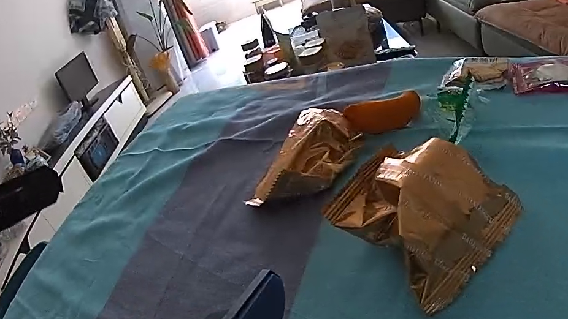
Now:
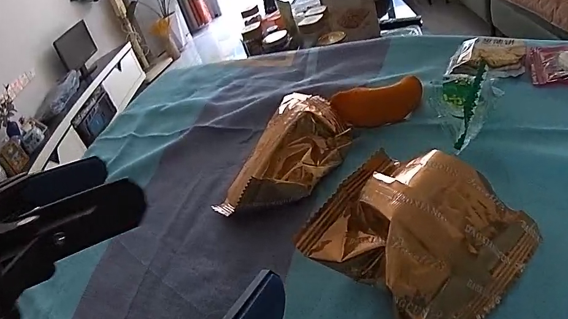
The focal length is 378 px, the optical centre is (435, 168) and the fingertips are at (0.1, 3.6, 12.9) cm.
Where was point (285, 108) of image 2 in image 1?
[304, 119]
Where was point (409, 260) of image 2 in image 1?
[416, 215]
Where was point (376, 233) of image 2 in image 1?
[389, 202]
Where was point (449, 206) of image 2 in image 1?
[447, 178]
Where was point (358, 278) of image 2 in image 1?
[375, 241]
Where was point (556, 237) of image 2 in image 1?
[535, 207]
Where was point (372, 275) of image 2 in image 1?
[386, 236]
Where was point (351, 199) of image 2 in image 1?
[367, 181]
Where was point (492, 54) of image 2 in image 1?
[479, 70]
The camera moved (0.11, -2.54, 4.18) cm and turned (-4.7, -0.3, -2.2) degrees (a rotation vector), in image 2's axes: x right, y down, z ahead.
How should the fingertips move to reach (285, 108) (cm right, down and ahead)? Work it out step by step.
In image 1: (304, 119)
Lens distortion: small
Corrected for the turn = (304, 119) rotated by (4.7, 0.3, 2.2) degrees = (307, 82)
Disparity in y = 82 - 108 = -26 px
Pixels from centre = 82 - 168 = -86 px
Depth = (focal length × move down - pixels from centre × move ahead) / disparity = (378 × (-2.54) - (-86) × 4.18) / (-26) = (-960.12 - (-359.48)) / (-26) = -600.64 / (-26) = 23.1 cm
Right of the camera ≈ -9.8 cm
Down from the camera ≈ -4.0 cm
From the fingertips = (right, down, depth) - fingertips = (-9.8, -4.0, 23.1) - (0.1, 3.6, 12.9) = (-9.9, -7.6, 10.2) cm
Is that point where the fingertips would close? no
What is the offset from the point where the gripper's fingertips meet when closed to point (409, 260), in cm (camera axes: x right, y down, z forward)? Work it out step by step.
In image 1: (416, 215)
Lens distortion: small
Corrected for the turn = (416, 215) rotated by (4.7, 0.3, 2.2) degrees = (417, 183)
Disparity in y = 183 - 260 = -77 px
Pixels from centre = 183 - 168 = 15 px
Depth = (focal length × move down - pixels from centre × move ahead) / disparity = (378 × (-2.54) - 15 × 4.18) / (-77) = (-960.12 - 62.7) / (-77) = -1022.82 / (-77) = 13.3 cm
Right of the camera = (x - centre x) × depth / focal length = (409 - 435) × 13.3 / 378 = -0.9 cm
Down from the camera = (y - centre y) × depth / focal length = (260 - 168) × 13.3 / 378 = 3.2 cm
From the fingertips = (right, down, depth) - fingertips = (-0.9, 3.2, 13.3) - (0.1, 3.6, 12.9) = (-1.0, -0.4, 0.4) cm
Is that point where the fingertips would close? yes
